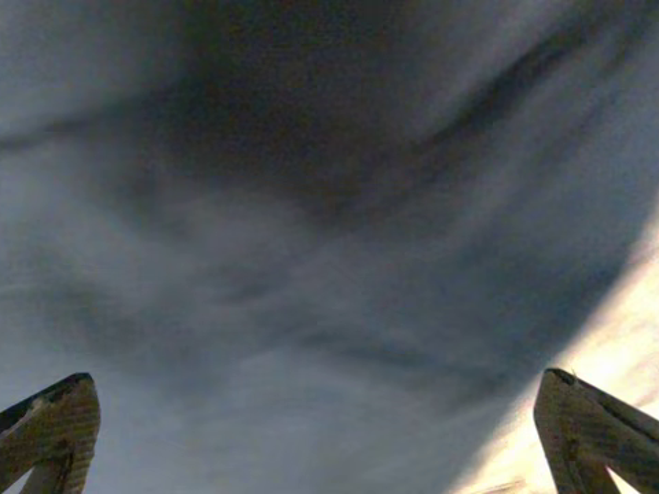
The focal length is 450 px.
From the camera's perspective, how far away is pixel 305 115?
0.178m

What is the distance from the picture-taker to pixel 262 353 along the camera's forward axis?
0.195 metres

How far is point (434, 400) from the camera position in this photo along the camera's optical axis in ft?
0.667

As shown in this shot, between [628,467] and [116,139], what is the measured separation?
191 mm

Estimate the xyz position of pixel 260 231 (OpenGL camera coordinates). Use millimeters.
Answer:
(-29, 7, -188)

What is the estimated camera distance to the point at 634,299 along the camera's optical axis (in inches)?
7.92

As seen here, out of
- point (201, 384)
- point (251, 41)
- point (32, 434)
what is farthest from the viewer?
point (201, 384)

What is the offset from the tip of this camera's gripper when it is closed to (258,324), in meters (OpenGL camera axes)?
(-0.027, 0.001, -0.098)

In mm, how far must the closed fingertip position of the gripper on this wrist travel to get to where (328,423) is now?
116

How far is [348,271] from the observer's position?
192 millimetres

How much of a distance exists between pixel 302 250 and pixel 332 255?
1.3 cm

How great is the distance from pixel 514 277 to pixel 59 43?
211 mm

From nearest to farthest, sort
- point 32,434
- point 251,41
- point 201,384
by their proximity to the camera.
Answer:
point 32,434
point 251,41
point 201,384

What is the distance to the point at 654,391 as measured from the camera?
21.0 centimetres

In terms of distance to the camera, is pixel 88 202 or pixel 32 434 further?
pixel 88 202

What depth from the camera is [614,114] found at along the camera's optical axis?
0.182 metres

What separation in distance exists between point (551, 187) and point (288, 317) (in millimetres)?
124

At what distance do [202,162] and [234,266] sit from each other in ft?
0.150

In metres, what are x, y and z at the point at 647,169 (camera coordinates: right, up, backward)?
(0.132, 0.032, -0.188)

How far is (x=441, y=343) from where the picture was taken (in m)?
0.200

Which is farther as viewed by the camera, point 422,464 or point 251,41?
point 422,464

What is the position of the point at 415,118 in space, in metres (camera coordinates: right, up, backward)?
(0.034, 0.051, -0.179)

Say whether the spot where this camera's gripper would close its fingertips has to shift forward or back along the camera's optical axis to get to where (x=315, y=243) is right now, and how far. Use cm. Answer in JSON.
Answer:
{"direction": "forward", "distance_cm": 9.5}

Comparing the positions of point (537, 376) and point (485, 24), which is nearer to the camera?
point (485, 24)

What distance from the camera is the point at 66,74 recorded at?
17.4cm

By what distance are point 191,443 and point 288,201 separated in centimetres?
11.9

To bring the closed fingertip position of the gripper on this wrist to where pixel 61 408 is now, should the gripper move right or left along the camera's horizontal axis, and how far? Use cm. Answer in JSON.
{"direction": "left", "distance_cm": 4.6}
